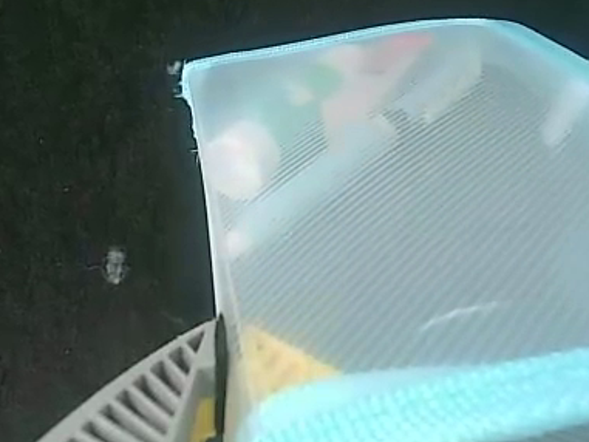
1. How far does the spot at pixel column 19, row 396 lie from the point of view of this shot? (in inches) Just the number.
11.2
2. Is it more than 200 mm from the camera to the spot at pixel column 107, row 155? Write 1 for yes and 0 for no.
1
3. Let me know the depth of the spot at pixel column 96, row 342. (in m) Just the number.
0.283
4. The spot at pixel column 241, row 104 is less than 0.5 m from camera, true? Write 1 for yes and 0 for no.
1
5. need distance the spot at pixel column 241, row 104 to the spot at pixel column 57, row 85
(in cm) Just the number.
7.7
